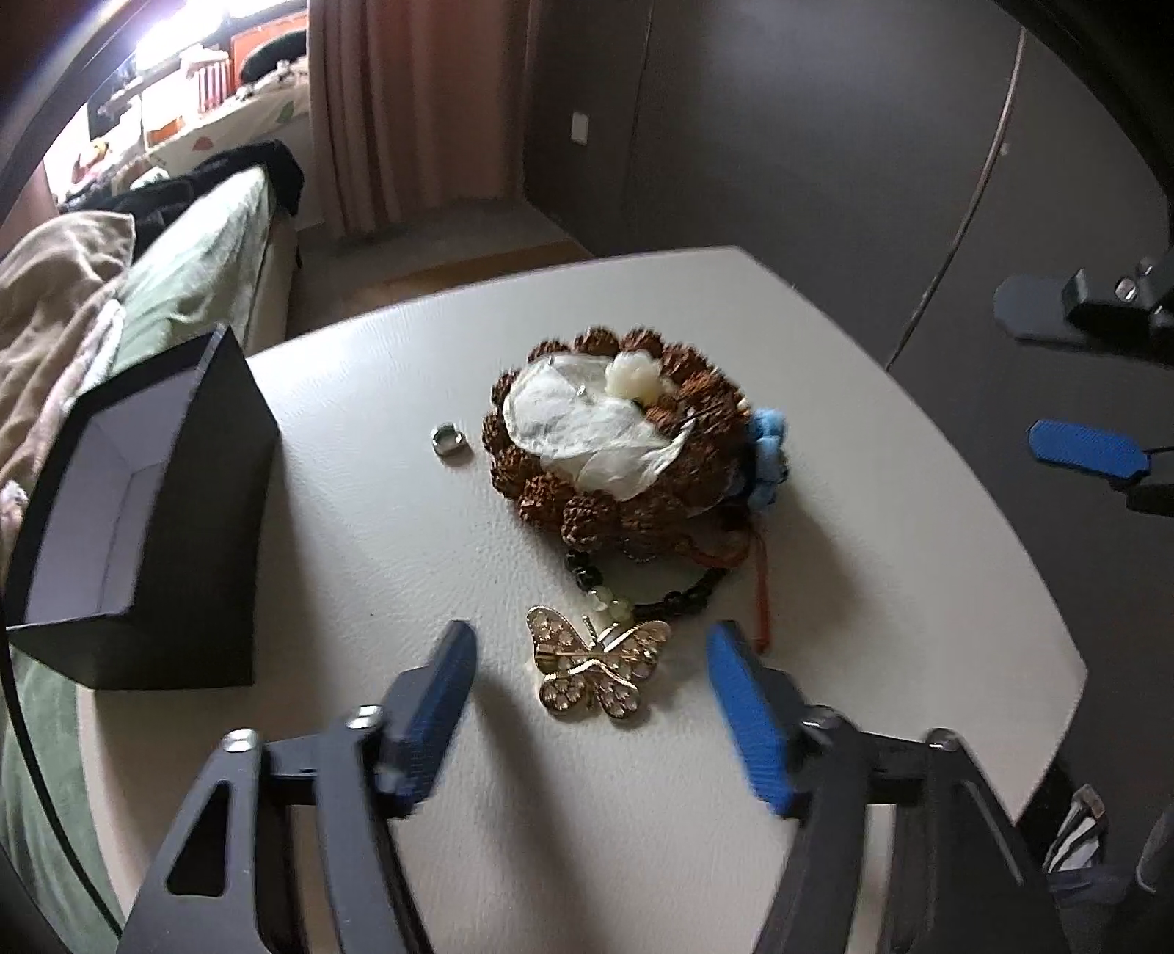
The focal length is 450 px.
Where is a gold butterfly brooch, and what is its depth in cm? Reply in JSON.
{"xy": [605, 667], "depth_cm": 12.0}
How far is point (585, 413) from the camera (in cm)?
12.6
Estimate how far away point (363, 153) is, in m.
0.880
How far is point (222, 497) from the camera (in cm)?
11.0
